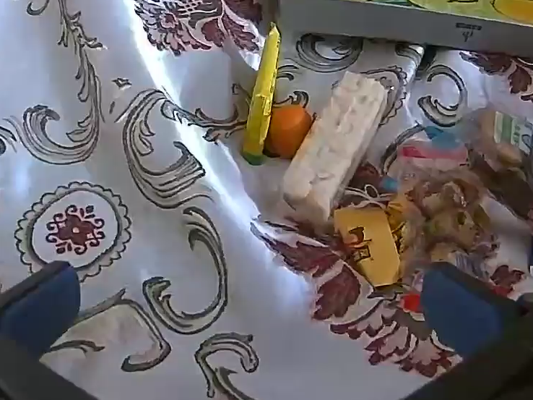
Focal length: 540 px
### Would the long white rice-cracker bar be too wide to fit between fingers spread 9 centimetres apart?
Nope.

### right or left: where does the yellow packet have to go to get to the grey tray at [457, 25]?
Right.

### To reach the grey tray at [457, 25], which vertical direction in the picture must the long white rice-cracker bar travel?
Up.

